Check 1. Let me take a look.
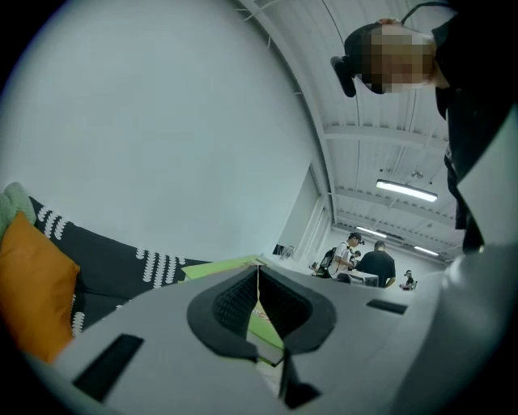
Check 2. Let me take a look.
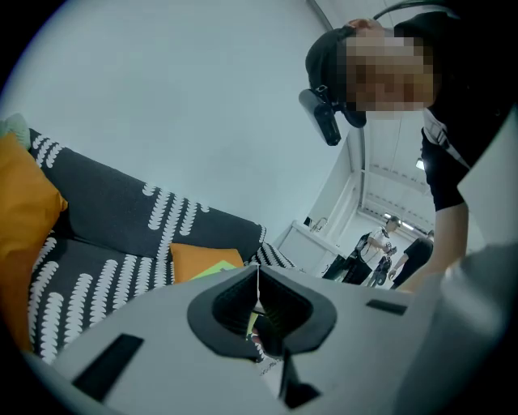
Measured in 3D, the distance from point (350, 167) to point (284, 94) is 2.69 m.
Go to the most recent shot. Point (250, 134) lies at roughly 0.62 m from the camera.
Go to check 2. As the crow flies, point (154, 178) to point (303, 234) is 1.25 m.
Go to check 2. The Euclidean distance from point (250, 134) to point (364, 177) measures 3.40 m.
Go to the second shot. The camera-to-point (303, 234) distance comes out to 1.18 m.
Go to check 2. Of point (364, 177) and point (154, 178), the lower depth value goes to point (154, 178).
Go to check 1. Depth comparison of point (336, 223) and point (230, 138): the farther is point (336, 223).
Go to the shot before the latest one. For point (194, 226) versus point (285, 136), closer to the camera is point (194, 226).
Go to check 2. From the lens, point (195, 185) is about 0.56 m away.
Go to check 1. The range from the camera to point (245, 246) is 1.17 m.
